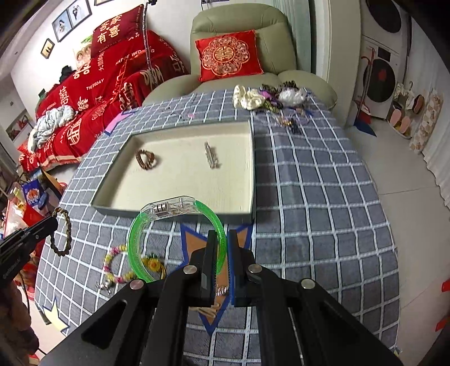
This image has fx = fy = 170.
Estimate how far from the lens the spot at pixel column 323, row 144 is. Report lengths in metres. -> 0.304 m
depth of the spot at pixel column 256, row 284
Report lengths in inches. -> 2.8 in
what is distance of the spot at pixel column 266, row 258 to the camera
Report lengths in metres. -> 0.202 m
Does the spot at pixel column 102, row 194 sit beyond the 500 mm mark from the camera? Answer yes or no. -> no
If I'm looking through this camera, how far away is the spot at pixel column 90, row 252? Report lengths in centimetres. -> 24.0 cm
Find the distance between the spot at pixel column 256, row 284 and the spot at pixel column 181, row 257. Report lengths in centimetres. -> 17.0 cm
